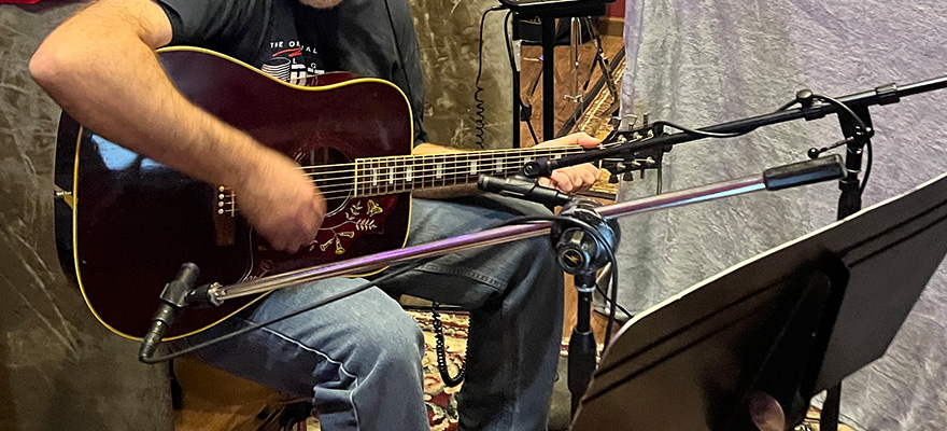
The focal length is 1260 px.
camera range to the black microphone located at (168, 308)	1.66 m
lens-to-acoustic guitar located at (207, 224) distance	1.87 m
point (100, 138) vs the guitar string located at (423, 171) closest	Point (100, 138)
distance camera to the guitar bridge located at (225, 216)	1.87 m
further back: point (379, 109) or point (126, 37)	Point (379, 109)
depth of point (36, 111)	1.89 m
